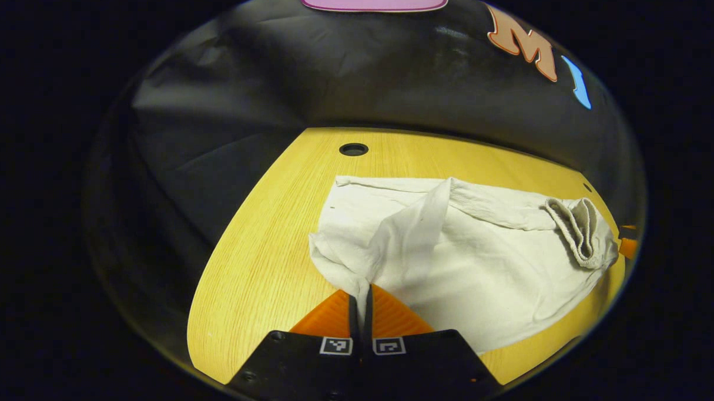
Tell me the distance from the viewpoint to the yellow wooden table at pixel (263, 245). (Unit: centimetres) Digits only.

17.5

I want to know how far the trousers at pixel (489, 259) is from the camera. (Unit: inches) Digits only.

5.7

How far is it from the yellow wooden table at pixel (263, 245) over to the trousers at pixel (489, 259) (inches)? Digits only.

9.2

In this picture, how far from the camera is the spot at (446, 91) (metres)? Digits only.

0.306

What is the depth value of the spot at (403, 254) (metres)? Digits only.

0.159

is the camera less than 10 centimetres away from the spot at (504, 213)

no

